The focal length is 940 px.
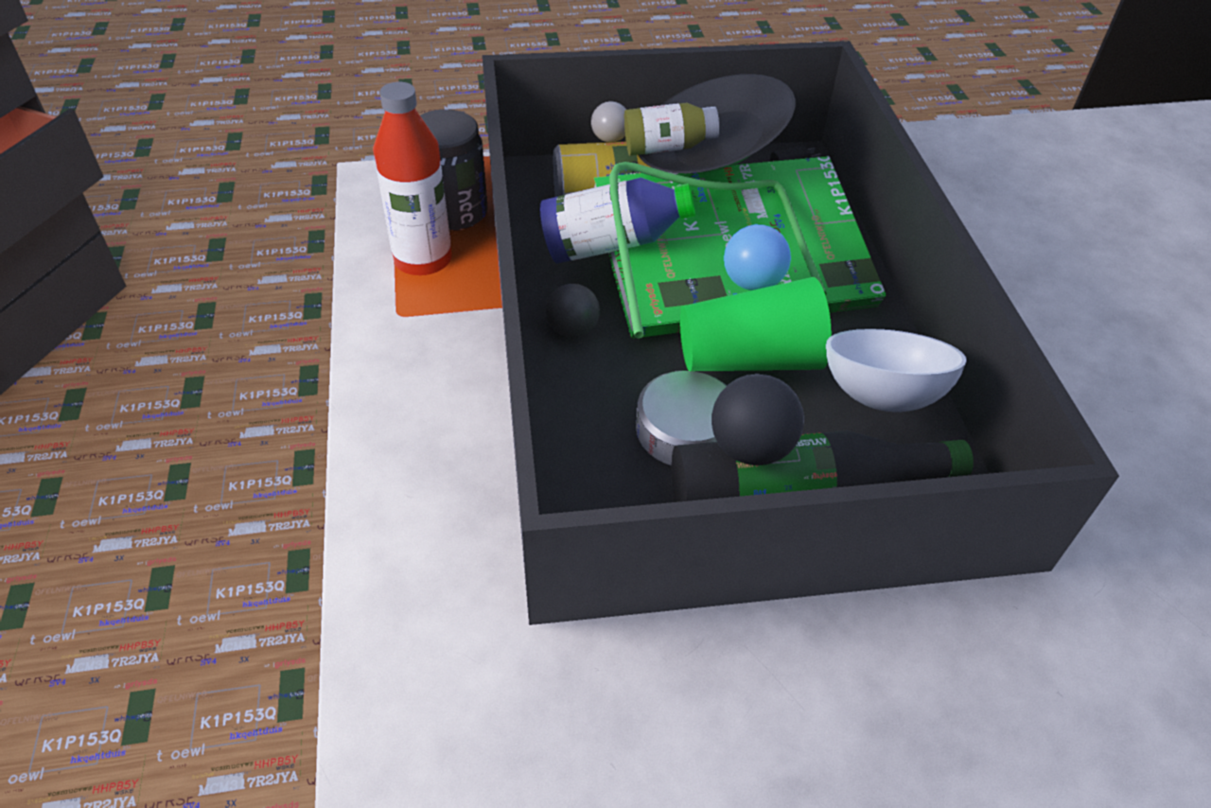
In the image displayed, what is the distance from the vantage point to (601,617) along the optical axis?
2.226 feet

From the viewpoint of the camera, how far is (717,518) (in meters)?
0.602

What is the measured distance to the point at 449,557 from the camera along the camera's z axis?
710 millimetres

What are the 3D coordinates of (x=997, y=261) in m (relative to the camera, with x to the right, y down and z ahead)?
(0.404, -0.147, 0.964)

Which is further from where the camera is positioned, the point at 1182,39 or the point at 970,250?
the point at 1182,39

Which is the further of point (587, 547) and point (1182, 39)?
point (1182, 39)

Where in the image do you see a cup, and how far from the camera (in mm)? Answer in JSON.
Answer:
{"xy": [759, 329], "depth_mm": 765}

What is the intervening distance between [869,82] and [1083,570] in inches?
20.79

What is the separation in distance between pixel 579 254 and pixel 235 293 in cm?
153.3

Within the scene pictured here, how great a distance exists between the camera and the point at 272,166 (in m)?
2.483

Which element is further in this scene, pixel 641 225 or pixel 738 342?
pixel 641 225

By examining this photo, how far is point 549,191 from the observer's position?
1.019 m

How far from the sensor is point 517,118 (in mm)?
1027

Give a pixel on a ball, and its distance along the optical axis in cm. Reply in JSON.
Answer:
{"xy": [609, 121], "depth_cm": 93.9}

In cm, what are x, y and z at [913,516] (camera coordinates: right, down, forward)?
(20.8, 7.6, 63.0)

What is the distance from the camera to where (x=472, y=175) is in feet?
3.050

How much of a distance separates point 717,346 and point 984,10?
3.006 metres

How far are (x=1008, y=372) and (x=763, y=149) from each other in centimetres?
46.2

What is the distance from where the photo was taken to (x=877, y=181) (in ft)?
3.119
